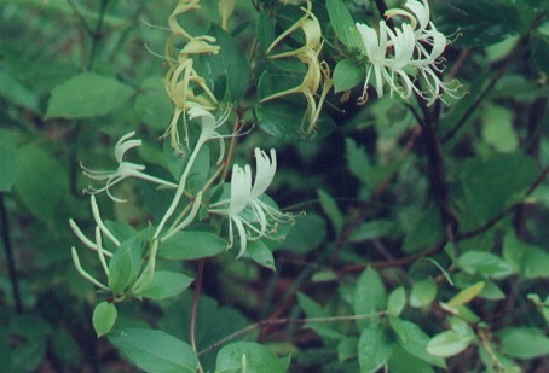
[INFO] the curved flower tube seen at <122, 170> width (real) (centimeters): 2.0
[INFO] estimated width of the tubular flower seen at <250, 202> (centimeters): 2.7
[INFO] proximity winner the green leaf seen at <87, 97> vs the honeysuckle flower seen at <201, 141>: honeysuckle flower
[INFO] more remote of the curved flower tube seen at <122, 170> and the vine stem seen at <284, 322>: vine stem
